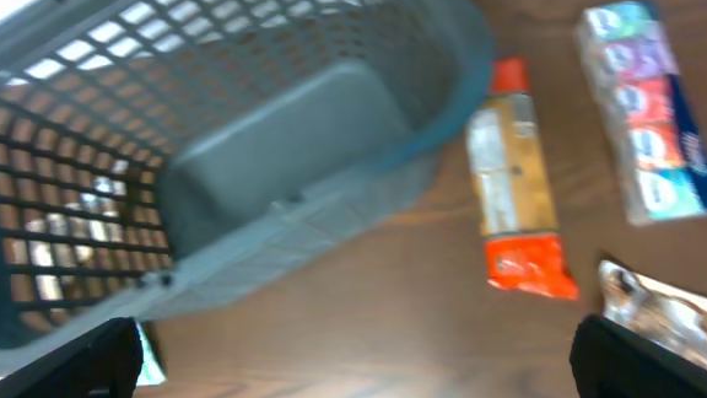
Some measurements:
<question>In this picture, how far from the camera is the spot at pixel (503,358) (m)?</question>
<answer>0.448</answer>
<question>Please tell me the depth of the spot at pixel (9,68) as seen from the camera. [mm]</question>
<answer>378</answer>
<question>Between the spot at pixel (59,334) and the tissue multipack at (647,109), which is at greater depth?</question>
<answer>tissue multipack at (647,109)</answer>
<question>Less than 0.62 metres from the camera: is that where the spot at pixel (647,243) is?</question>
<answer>Yes.</answer>
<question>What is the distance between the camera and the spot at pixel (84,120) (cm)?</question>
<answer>45.8</answer>
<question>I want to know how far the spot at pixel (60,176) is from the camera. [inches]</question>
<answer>17.0</answer>
